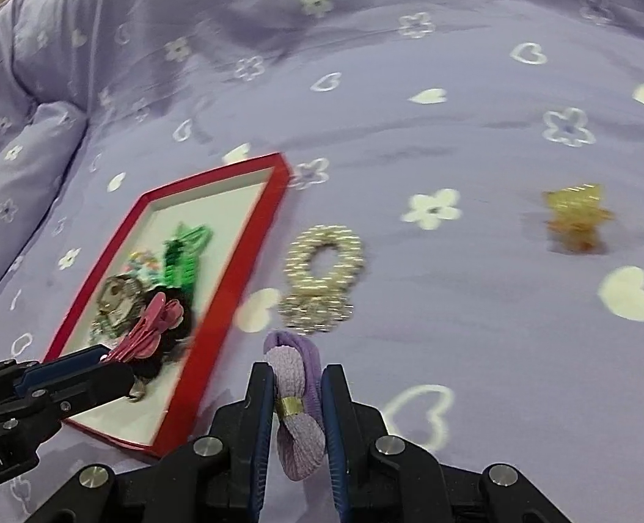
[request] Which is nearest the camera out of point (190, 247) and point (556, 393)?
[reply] point (556, 393)
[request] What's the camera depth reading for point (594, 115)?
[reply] 0.238 m
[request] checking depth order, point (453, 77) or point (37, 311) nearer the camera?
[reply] point (453, 77)
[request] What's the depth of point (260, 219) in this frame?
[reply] 0.309 m
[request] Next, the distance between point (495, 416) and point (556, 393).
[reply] 0.033 m
